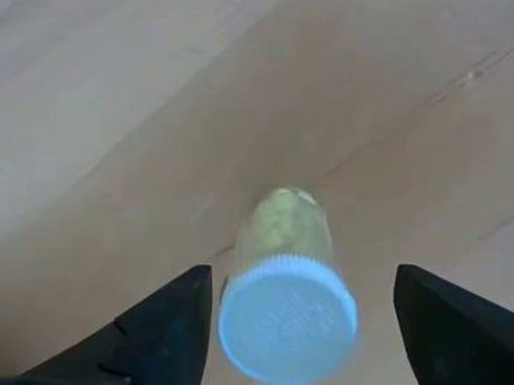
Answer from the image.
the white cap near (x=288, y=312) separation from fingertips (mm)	24
